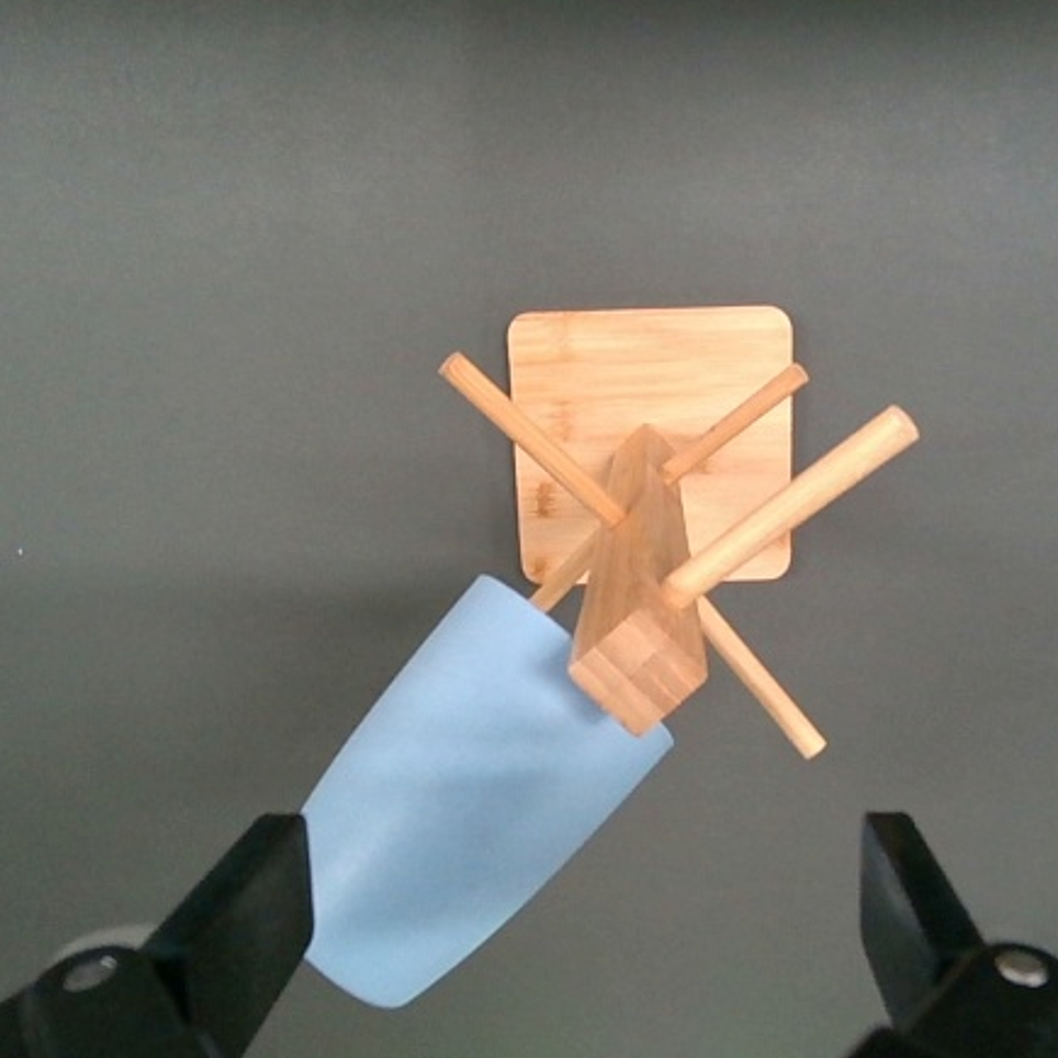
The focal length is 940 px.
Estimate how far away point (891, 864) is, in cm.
13.0
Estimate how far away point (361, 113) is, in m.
0.53
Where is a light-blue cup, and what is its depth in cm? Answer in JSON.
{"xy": [485, 767], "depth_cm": 24.9}
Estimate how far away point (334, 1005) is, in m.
0.65
